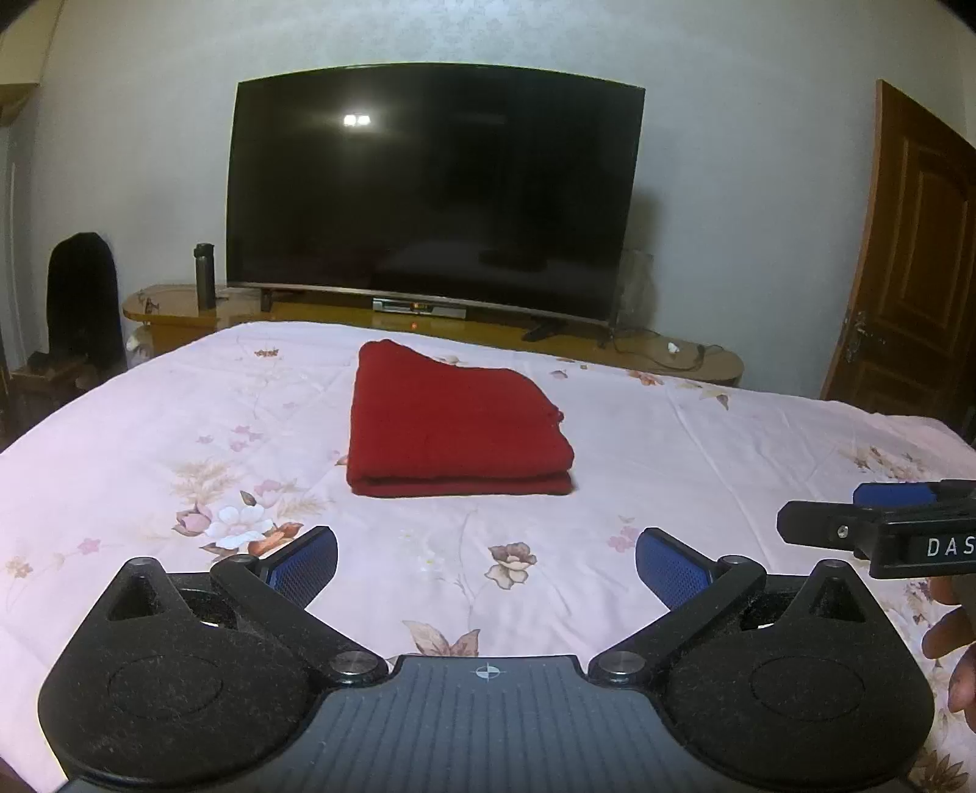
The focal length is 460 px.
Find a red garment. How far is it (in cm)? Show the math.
Pixel: (455, 427)
Edge pixels: (350, 419), (562, 419)
Span in the image = 562 − 350 = 212 px
Real span ≈ 25.8 cm
Depth = focal length × real span ÷ span in the image = 460 × 25.8 ÷ 212 = 56.0 cm
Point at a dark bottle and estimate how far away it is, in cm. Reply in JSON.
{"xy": [205, 275], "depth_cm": 125.7}
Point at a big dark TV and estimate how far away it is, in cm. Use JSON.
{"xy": [434, 196], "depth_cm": 110.6}
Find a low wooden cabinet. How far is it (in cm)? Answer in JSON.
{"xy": [671, 360], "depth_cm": 121.4}
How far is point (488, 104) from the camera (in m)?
0.982
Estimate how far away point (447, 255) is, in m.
1.178
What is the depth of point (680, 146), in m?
1.173
